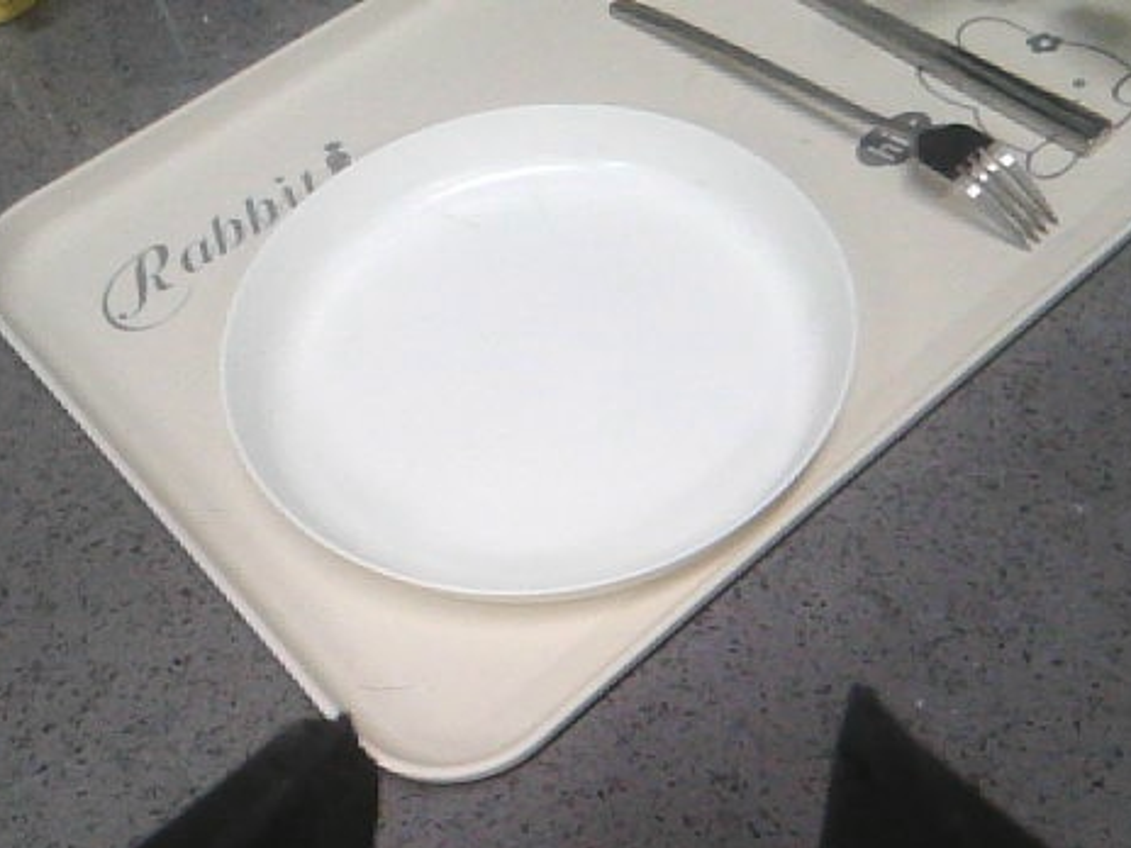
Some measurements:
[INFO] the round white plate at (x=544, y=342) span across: 7 in
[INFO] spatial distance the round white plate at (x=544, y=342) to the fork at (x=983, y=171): 6 in
